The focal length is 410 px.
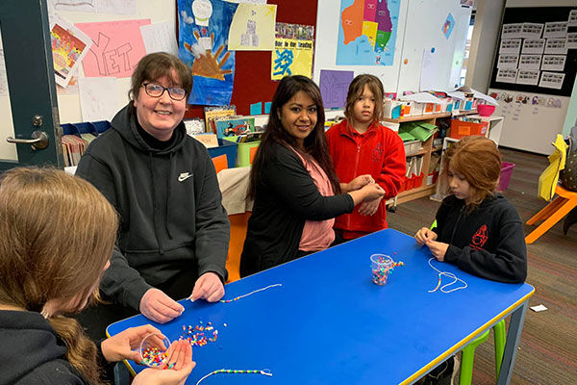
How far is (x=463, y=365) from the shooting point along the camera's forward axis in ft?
5.30

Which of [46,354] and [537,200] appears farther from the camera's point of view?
[537,200]

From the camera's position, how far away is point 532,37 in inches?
262

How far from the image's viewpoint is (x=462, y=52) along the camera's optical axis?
208 inches

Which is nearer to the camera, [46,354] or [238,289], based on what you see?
[46,354]

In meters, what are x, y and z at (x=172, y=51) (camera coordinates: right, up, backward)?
(-0.73, 0.89, -2.61)

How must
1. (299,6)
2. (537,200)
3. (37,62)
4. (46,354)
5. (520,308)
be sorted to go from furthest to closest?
(537,200) > (299,6) > (37,62) > (520,308) > (46,354)

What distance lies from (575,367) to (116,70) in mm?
3030

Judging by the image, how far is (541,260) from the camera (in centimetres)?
345

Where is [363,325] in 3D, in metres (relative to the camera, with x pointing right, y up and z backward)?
(0.23, -0.40, -1.23)

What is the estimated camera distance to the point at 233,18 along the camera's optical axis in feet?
9.31

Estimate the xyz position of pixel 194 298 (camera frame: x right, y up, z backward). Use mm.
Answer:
(-295, -334, -1292)

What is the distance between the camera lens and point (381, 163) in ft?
7.89

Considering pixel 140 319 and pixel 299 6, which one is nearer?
pixel 140 319

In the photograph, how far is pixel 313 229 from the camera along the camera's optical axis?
1.92 m

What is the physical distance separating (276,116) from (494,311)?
1.20 metres

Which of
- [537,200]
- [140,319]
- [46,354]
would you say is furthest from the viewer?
[537,200]

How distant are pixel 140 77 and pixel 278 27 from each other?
6.28 ft

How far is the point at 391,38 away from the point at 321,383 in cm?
391

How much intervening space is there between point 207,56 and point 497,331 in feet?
7.65

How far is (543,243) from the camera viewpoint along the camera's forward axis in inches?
150

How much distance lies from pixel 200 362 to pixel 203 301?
0.28 metres

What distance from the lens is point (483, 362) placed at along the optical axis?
2.18m
